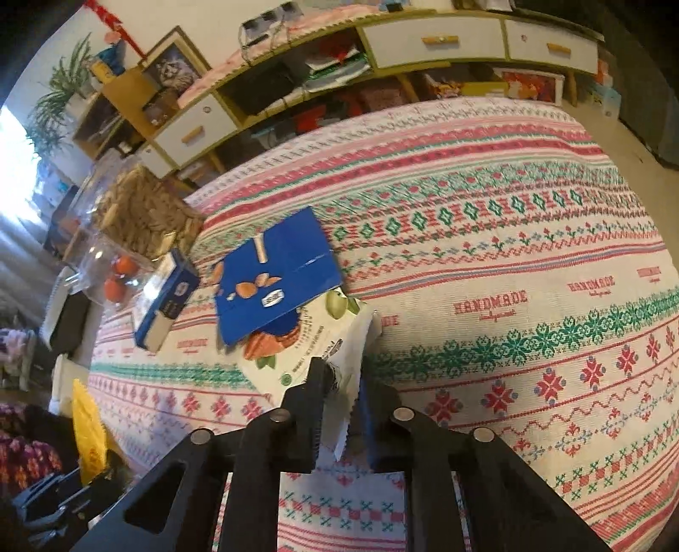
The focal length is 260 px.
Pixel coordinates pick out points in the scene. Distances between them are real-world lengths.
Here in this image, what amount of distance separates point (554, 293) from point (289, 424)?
142mm

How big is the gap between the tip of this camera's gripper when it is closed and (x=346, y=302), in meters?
0.04

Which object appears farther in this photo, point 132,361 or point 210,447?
point 132,361

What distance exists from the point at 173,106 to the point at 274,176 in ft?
3.58

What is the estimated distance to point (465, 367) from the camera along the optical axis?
0.11 metres

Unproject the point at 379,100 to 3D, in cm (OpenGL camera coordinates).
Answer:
(14.3, 72.6, -75.1)

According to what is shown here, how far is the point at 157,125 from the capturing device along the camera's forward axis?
71.9 cm

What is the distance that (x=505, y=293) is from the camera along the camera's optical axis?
11.8cm

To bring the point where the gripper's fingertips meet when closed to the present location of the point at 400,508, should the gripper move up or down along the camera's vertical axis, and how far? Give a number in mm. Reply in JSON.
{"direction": "down", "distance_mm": 65}

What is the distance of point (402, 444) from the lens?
6.8cm

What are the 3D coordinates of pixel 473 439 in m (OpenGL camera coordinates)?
(0.040, -0.042, -0.063)

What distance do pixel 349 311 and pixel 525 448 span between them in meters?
0.11

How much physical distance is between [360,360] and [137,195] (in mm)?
245

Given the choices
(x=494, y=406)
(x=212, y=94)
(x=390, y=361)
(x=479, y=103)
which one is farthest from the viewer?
(x=212, y=94)

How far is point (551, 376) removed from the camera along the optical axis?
3.62 inches

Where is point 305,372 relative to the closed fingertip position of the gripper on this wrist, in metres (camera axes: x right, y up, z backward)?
(-0.020, -0.003, -0.006)

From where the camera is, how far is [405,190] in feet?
0.56

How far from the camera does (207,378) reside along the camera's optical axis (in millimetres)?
165

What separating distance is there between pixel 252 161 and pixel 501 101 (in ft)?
1.00

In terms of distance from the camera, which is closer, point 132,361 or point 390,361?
point 390,361

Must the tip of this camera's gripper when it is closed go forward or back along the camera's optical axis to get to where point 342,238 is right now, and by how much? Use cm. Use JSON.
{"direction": "forward", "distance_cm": 4.3}

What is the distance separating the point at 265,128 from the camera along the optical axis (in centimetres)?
79.8

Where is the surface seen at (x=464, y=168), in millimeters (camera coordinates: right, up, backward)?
(93, 97, -162)

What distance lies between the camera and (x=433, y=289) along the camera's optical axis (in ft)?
0.44

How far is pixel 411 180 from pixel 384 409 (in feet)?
0.53

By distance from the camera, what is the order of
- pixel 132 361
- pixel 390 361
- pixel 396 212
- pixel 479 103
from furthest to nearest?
pixel 132 361 > pixel 479 103 > pixel 396 212 > pixel 390 361
